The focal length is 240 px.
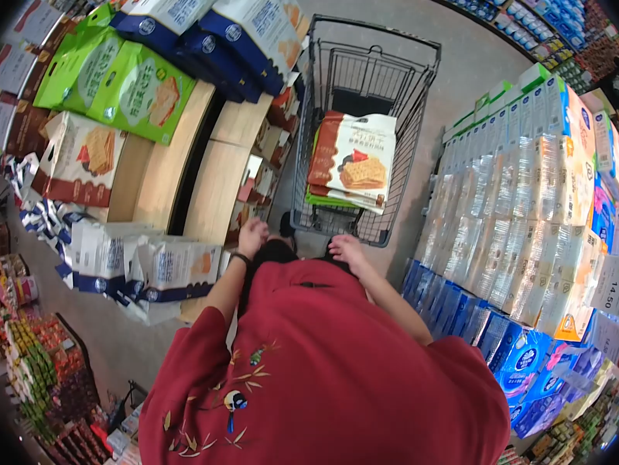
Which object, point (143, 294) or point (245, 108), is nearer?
point (143, 294)

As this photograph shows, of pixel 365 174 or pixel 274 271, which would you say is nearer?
pixel 274 271

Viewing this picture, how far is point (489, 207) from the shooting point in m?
0.685

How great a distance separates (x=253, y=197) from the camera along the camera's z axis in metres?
1.140

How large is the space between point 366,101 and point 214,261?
1016 mm

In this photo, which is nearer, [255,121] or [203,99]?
[203,99]

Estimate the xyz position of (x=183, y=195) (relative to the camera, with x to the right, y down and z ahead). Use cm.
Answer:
(-48.7, -14.2, 82.8)

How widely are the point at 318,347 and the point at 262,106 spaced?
89.3cm

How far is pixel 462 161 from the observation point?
111.0cm

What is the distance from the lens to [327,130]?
2.660ft

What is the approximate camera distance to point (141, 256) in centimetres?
56.4

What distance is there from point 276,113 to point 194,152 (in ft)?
1.526

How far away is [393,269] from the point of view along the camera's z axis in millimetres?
1541

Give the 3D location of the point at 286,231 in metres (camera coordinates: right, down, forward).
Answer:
(-0.142, -0.005, 1.486)

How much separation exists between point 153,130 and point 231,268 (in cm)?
57.8

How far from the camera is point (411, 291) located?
127.1 cm

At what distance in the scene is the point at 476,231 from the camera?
79.1cm

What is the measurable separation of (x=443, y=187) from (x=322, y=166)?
87.0cm

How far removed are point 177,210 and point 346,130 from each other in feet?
2.321

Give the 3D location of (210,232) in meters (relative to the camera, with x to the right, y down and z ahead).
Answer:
(-0.390, 0.002, 0.885)

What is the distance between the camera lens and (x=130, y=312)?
60.0cm

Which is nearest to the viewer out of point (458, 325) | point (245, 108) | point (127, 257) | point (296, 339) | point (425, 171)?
point (296, 339)

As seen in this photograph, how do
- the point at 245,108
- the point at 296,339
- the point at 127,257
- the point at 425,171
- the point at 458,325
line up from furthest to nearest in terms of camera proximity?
the point at 425,171 → the point at 245,108 → the point at 458,325 → the point at 127,257 → the point at 296,339
